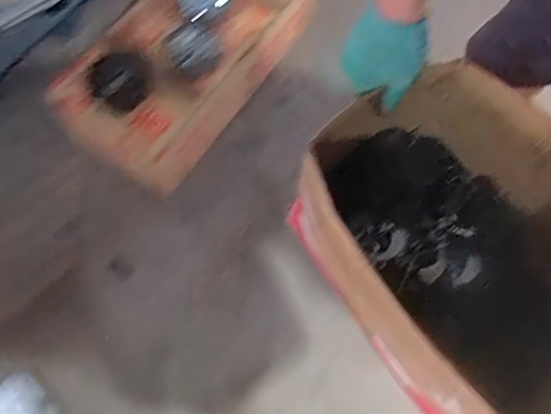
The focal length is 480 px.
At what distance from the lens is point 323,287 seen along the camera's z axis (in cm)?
103.3

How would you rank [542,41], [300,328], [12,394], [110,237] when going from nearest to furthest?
1. [542,41]
2. [12,394]
3. [300,328]
4. [110,237]

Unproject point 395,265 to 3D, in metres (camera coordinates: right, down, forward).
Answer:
(0.153, 0.075, 0.617)

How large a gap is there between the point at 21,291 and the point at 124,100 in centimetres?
50.7

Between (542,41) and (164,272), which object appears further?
(164,272)

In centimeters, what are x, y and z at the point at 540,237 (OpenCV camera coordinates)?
(31.2, 3.6, 57.4)

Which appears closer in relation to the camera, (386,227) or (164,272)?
(386,227)

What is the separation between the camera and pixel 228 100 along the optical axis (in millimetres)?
1195

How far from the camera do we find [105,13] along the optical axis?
1.414 meters

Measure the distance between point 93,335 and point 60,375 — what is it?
4.35 inches

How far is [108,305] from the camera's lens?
3.815ft

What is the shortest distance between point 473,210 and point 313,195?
0.753ft

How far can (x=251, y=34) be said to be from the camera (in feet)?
3.825

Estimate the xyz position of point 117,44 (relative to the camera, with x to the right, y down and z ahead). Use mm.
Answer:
(-376, -387, 1113)

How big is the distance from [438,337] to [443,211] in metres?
0.159

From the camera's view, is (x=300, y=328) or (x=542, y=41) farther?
(x=300, y=328)

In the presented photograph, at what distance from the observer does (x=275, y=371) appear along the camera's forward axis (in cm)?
101.7

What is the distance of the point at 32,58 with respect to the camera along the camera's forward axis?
1.333m

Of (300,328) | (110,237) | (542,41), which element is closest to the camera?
(542,41)

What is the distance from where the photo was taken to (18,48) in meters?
1.283

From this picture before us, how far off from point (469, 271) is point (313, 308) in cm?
47.6

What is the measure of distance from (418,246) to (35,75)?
4.083ft

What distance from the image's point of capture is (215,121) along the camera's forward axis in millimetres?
1193
